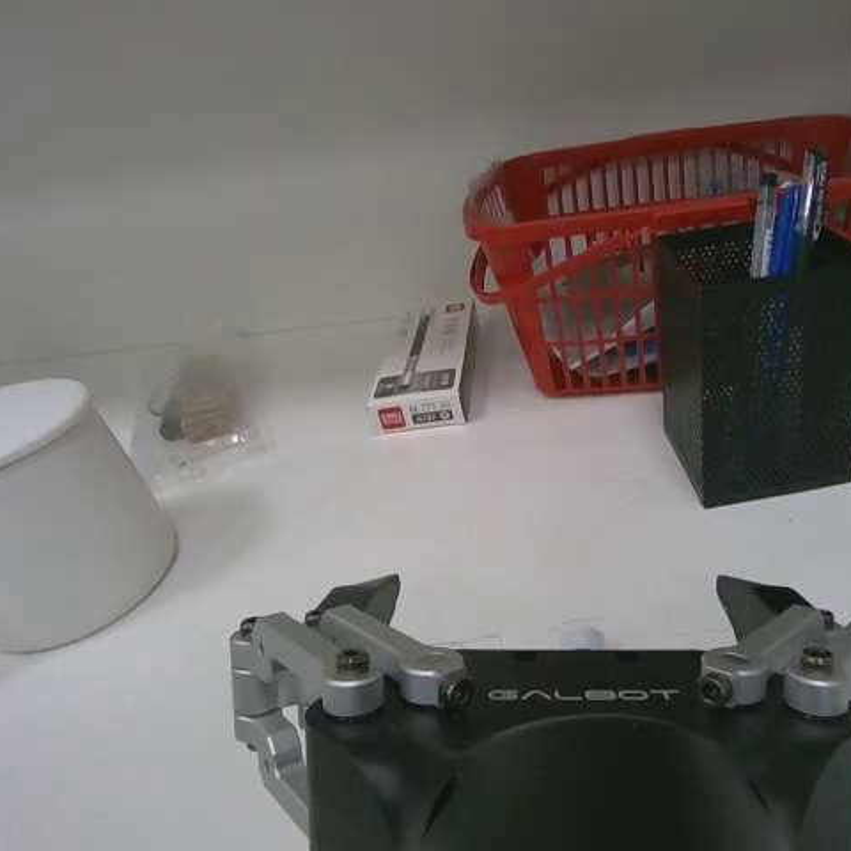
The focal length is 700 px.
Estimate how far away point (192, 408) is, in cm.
46.2
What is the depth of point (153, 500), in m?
0.348
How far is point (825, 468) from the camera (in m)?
0.319
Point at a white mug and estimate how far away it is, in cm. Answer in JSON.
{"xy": [45, 515], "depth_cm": 29.0}
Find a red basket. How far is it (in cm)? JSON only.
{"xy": [685, 211], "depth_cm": 33.1}
